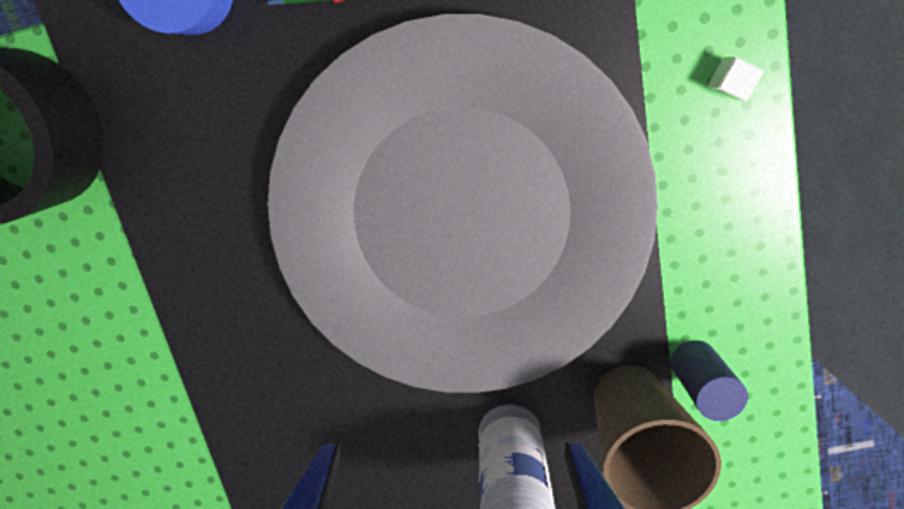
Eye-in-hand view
<question>how far from the cube are the gripper tips right now
Give it in m.</question>
<answer>~0.276 meters</answer>
<question>How far does the hand have to reach forward to get level with the plate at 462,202? Give it in m.</question>
<answer>~0.226 meters</answer>
<question>left/right distance from the fingertips to the cylinder at 709,381
Give it in m.</question>
<answer>right by 0.155 meters</answer>
<question>Sideways, where's the bottle compared to the fingertips? Give it in m.</question>
<answer>right by 0.038 meters</answer>
<question>In the end effector's frame, what is the left/right and up/down move toward the cup? Give it in m.</question>
<answer>right by 0.132 meters, then down by 0.148 meters</answer>
<question>Would a 0.27 meters advance of the TCP along its approach vector fall short of the cup?</question>
<answer>no</answer>
<question>Looking at the image, how far left or right of the fingertips is the plate? Give it in m.</question>
<answer>right by 0.007 meters</answer>
<question>How far is the fingertip position from the spot at pixel 325,358? Give it in m.</question>
<answer>~0.268 meters</answer>
